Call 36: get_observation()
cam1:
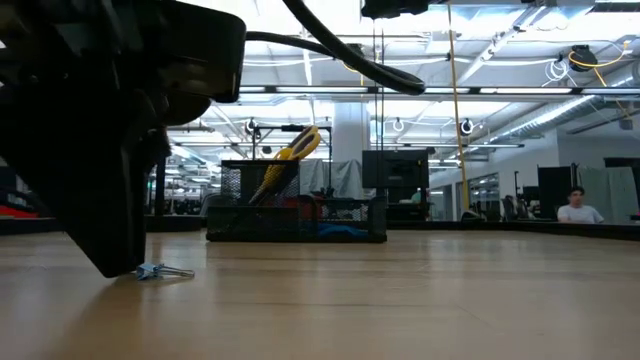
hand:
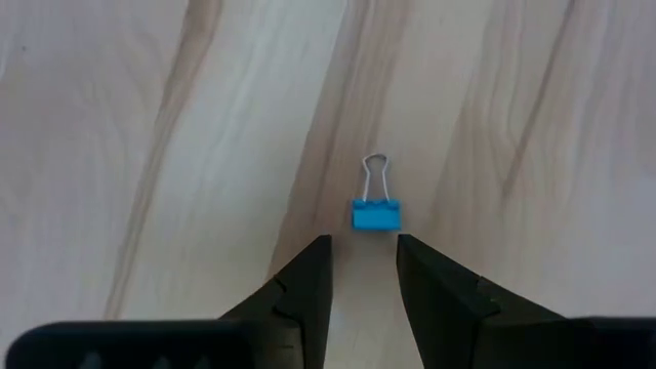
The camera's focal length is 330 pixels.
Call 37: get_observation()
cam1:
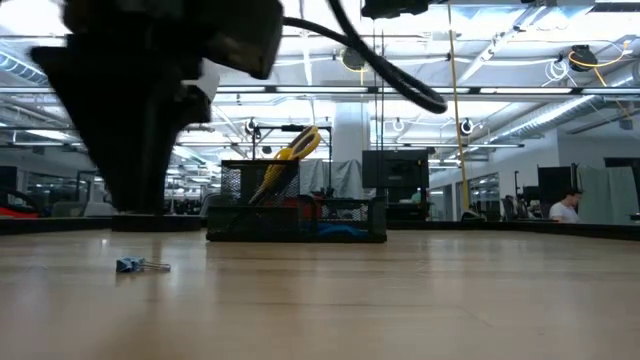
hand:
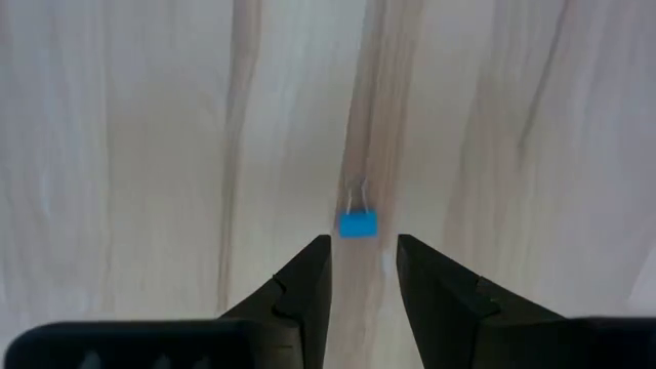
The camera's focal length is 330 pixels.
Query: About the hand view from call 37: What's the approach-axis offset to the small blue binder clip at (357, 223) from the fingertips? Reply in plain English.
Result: Measured along the approach axis, the fingertips are short of the small blue binder clip at (357, 223) by 3.1cm.
